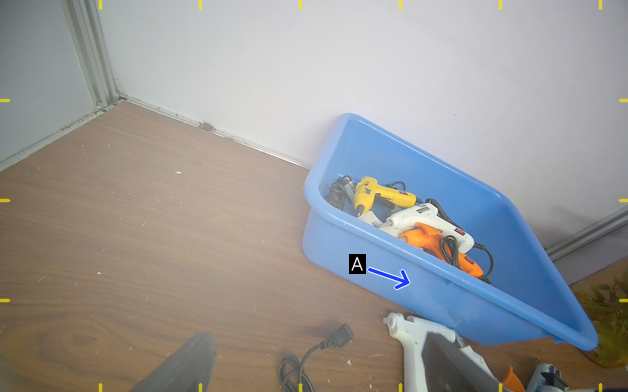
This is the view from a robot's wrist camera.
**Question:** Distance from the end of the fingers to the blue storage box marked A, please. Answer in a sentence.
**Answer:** Measured from the fingertips, the blue storage box marked A is 23 cm away.

